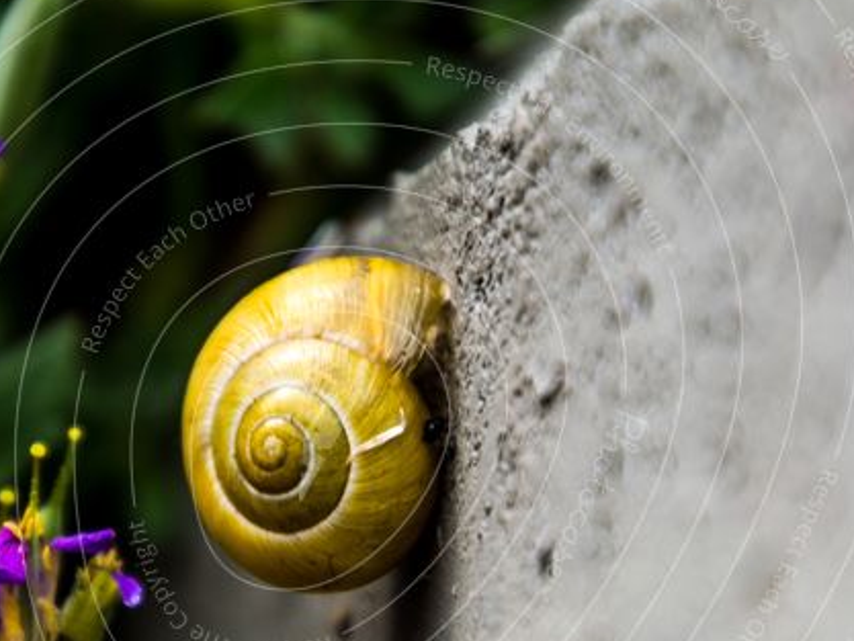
Question: Planning a pinch grasp on the yellow spiral shell @ column 318, row 420: how wide is it? No need to be exact.
Answer: ~21 mm.

